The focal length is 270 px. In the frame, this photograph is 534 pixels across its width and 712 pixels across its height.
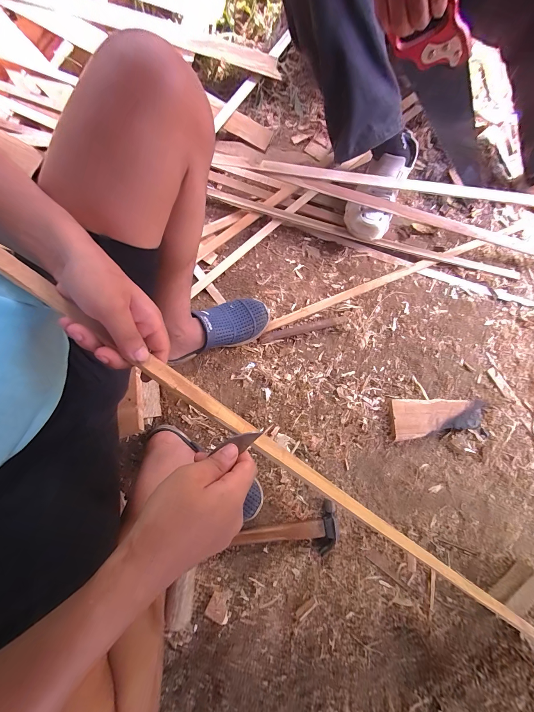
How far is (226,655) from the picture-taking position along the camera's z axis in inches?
19.54

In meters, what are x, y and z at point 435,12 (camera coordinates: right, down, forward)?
(0.249, -0.510, 0.395)

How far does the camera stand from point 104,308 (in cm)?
22.0

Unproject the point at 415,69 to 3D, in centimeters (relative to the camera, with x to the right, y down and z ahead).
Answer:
(27.3, -52.6, 48.9)

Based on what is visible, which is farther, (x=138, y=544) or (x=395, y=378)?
(x=395, y=378)

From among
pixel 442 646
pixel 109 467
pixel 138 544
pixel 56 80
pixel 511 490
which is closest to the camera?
pixel 138 544

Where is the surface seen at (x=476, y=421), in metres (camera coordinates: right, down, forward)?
(0.457, 0.143, 0.580)

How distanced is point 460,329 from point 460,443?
264 millimetres

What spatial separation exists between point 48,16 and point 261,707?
1648 mm

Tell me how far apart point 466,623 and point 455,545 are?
0.130 meters

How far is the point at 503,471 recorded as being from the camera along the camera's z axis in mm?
569

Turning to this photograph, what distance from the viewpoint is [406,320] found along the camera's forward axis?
63.9cm

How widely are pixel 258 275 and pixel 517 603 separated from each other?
32.30 inches

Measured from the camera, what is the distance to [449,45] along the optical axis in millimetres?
434

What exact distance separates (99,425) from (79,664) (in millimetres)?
255

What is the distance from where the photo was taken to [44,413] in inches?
11.88

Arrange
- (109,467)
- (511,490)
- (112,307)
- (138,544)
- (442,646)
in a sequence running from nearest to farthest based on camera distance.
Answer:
(138,544)
(112,307)
(109,467)
(442,646)
(511,490)

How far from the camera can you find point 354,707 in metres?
0.480

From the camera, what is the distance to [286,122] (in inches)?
29.22

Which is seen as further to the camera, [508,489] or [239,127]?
[239,127]

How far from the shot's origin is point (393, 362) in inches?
24.32

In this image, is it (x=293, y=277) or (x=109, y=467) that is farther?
(x=293, y=277)

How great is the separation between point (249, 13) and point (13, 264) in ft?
3.337
